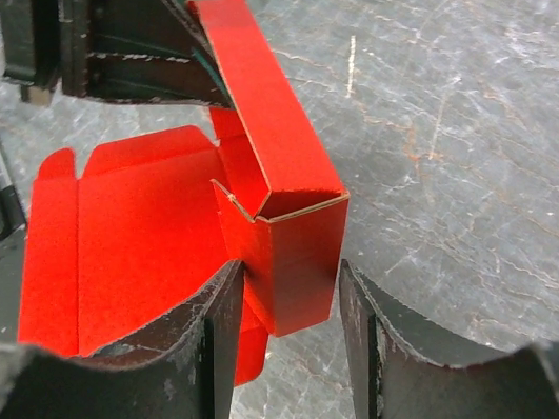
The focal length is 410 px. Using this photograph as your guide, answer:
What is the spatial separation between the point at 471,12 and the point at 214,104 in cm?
27.8

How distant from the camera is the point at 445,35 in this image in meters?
0.36

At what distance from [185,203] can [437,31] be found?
0.928 feet

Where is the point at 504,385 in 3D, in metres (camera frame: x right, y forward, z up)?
(0.021, 0.037, -0.017)

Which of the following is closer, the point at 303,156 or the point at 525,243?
the point at 303,156

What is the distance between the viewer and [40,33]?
6.17 inches

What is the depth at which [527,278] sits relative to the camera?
0.26m

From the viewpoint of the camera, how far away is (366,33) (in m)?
0.38

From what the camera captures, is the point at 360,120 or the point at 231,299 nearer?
the point at 231,299

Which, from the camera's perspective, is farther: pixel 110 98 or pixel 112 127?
pixel 112 127

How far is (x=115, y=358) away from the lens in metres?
0.07

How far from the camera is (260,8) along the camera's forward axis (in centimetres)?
41.4

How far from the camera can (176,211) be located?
21.4 cm

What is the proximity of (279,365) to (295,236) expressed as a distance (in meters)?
0.18

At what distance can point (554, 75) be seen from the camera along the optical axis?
1.050 ft

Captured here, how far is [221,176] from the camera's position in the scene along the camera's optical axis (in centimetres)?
22.7

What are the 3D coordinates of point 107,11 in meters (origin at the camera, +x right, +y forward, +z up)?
(-0.070, 0.171, 0.080)

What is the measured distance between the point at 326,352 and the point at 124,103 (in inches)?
7.63

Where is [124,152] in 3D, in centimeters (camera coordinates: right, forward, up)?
(-8.9, 24.0, 3.3)

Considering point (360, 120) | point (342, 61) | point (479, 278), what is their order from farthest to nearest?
point (342, 61) > point (360, 120) > point (479, 278)

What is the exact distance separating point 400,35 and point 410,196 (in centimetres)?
15.9

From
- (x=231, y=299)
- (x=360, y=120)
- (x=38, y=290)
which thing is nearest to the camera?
(x=231, y=299)

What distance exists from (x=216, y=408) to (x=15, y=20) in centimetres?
14.7
